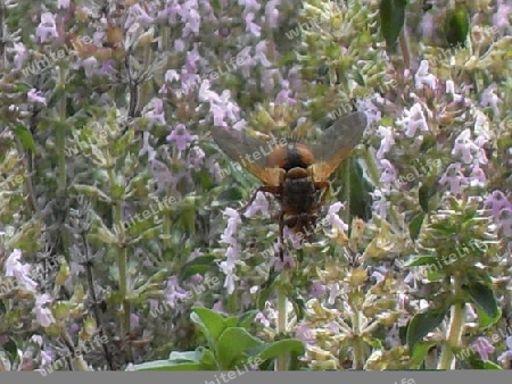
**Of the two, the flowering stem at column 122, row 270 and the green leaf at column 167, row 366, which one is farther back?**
The flowering stem

